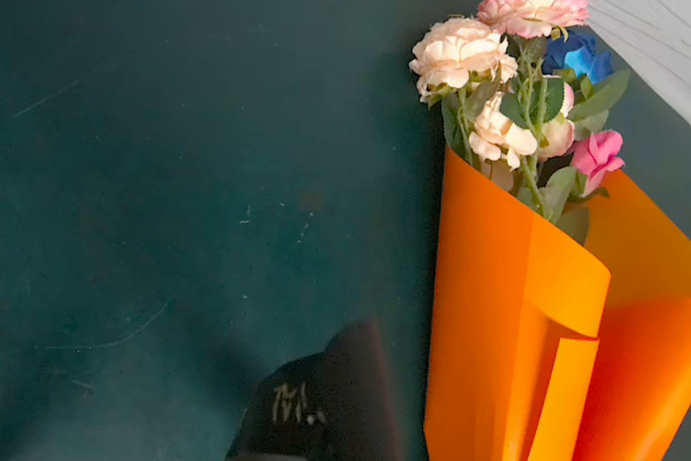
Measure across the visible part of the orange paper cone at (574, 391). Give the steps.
Actual span ≈ 15.8 cm
Endpoints: (428, 380), (690, 401)
Span in the image = √((690 - 428)² + (401 - 380)²) = 263 px
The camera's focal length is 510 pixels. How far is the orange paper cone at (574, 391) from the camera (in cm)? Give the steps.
Depth = focal length · actual span / span in the image = 510 · 15.8 / 263 = 30.6 cm
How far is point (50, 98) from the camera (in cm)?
24.0
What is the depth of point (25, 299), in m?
0.23
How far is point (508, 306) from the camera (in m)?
0.30
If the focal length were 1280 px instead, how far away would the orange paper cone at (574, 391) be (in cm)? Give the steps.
Depth = focal length · actual span / span in the image = 1280 · 15.8 / 263 = 76.9 cm
